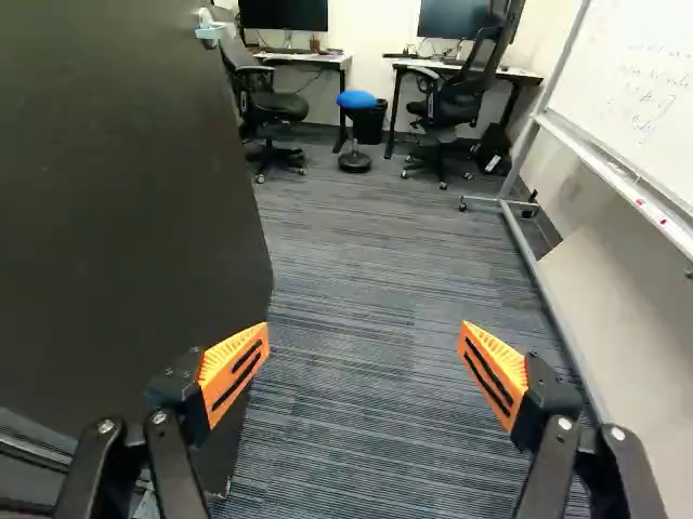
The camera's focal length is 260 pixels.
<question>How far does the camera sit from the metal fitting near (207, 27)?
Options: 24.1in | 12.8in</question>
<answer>24.1in</answer>
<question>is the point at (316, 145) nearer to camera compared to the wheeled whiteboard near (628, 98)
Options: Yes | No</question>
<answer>No</answer>
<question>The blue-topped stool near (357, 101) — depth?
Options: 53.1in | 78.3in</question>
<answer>78.3in</answer>
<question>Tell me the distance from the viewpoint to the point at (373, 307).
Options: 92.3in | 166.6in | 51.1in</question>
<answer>51.1in</answer>
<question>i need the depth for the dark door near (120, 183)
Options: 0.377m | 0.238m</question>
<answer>0.377m</answer>
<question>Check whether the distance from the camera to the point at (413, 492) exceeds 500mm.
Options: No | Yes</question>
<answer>Yes</answer>
